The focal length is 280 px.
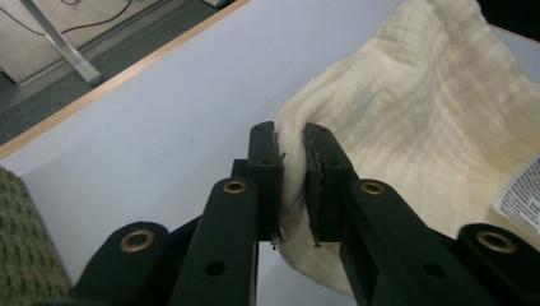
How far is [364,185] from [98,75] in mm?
1473

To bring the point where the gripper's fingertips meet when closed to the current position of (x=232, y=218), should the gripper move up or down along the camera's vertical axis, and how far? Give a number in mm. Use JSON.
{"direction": "down", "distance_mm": 20}

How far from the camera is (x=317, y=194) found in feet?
0.28

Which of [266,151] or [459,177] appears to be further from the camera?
[459,177]

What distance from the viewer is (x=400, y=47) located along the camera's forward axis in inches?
6.33

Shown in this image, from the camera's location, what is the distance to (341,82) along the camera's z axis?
14.2 centimetres

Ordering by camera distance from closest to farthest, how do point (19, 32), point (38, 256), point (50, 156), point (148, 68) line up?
1. point (38, 256)
2. point (50, 156)
3. point (148, 68)
4. point (19, 32)

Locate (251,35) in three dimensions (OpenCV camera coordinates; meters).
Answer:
(-0.024, -0.151, 0.353)

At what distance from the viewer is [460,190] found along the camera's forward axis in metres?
0.17

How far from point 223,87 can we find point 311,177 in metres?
0.24

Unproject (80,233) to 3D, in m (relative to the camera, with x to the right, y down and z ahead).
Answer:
(-0.160, 0.068, 0.233)

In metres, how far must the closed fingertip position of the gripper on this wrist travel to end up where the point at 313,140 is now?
0.01

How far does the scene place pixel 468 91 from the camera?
0.17 metres

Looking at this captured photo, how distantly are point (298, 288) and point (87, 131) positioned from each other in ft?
0.86

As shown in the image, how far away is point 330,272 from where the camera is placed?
3.91 inches

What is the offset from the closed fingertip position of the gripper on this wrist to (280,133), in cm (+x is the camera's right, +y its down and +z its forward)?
(0.0, -0.3, 0.2)

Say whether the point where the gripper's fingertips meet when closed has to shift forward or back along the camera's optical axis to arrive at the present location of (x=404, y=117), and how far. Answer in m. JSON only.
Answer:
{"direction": "forward", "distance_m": 0.054}

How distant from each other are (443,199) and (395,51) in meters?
0.09

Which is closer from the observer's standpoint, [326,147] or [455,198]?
[326,147]

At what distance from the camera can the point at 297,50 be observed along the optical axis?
0.33 metres

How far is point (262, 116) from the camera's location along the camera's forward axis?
286 mm

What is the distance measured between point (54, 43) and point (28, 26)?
288 mm

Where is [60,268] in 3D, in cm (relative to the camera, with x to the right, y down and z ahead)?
(-16.2, 8.9, 21.2)

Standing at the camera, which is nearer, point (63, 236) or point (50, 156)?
point (63, 236)

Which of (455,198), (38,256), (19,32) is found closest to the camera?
(455,198)

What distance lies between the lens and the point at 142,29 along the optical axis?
4.724 feet
